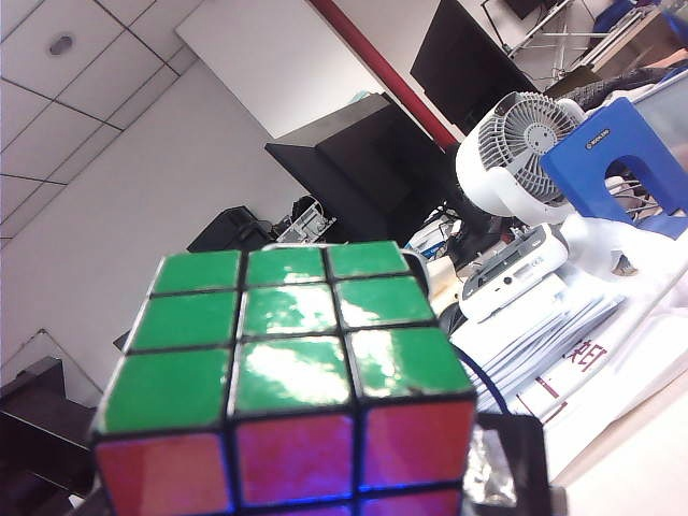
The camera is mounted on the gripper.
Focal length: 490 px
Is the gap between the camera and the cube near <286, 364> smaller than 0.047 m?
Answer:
no
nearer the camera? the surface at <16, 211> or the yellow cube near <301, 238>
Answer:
no yellow cube in view
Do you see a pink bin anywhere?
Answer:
no
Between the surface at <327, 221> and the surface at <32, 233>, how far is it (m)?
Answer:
2.32 m
